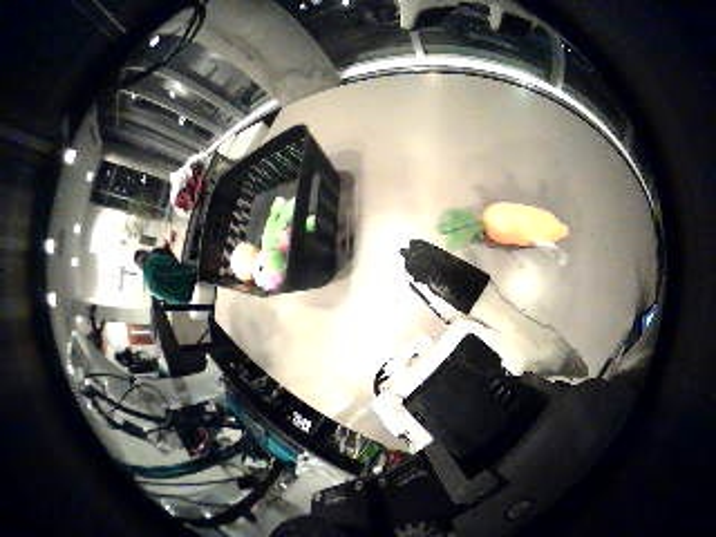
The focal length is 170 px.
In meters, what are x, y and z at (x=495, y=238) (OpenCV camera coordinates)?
(0.192, -0.035, 0.186)

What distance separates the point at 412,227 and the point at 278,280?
223 millimetres

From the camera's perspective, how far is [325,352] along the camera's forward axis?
314 millimetres

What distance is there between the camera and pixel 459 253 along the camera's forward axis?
236 mm

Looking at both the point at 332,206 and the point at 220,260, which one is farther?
the point at 220,260

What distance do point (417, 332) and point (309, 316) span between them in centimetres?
21.5

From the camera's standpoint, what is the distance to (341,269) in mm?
319

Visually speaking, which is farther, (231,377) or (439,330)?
(231,377)

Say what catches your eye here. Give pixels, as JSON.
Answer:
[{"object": "carrot toy", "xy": [524, 224]}]

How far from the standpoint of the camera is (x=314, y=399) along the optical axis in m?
0.313

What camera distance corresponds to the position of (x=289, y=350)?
13.92 inches

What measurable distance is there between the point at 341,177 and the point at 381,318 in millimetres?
301

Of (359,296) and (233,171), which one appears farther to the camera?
(233,171)

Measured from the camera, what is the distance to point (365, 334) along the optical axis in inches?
11.21

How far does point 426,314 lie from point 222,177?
597 millimetres

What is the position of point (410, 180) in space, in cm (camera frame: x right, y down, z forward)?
(10.2, -15.5, 28.1)

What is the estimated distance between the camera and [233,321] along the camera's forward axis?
46.5 cm

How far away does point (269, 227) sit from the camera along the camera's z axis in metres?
0.316
